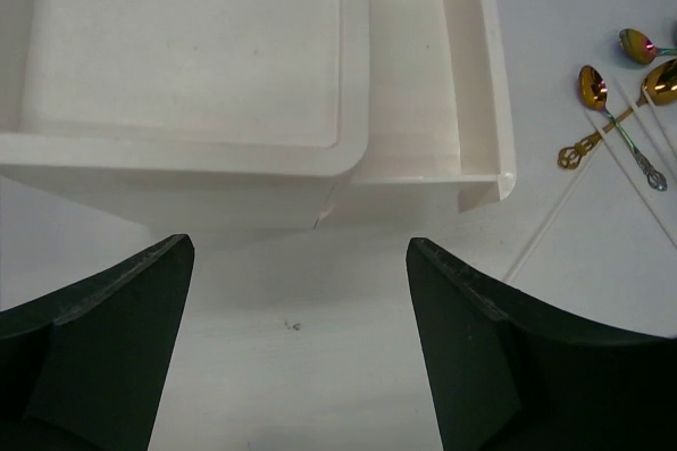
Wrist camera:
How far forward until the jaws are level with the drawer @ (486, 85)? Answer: 21.3cm
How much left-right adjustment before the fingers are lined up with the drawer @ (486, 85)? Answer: 14.2cm to the right
